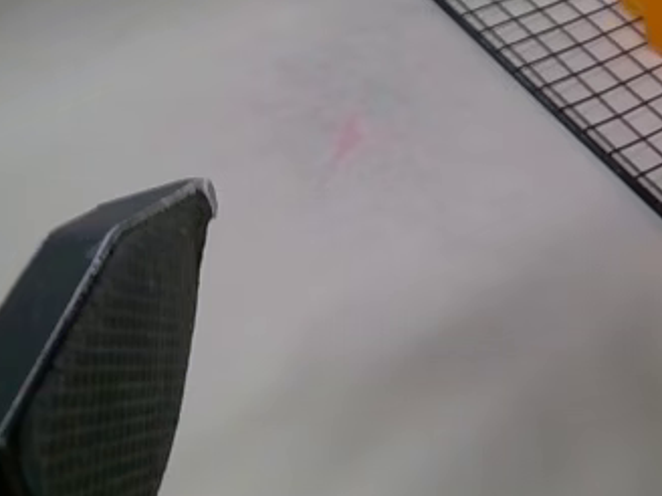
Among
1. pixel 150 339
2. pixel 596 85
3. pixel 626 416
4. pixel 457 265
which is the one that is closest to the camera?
pixel 150 339

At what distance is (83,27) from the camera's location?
316mm

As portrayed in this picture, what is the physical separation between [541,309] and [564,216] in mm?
35

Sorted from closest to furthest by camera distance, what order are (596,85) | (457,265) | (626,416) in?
1. (626,416)
2. (457,265)
3. (596,85)

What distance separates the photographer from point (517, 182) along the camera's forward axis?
251mm

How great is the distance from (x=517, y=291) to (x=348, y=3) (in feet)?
0.484

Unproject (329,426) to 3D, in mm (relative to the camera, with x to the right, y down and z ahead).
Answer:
(1, 44, 208)

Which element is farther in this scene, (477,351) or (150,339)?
(477,351)

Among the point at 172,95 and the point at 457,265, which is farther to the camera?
the point at 172,95

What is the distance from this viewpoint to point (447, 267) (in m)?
0.234

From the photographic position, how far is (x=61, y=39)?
31.3 cm

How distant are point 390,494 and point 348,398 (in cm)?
2.7

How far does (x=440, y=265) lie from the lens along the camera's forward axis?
0.771ft

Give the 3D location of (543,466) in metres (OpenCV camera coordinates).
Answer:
(0.052, 0.053, 0.195)

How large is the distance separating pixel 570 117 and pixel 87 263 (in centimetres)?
22.2

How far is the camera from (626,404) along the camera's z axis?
0.203 meters

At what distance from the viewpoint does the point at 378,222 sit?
0.247 m

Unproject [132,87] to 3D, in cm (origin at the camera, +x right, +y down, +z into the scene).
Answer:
(-7.1, -5.8, 29.3)

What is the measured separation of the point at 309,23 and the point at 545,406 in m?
0.176

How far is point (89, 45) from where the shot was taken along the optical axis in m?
0.310

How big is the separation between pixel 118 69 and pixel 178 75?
0.076ft

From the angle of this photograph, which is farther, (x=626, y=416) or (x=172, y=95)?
(x=172, y=95)

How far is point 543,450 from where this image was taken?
0.198 m
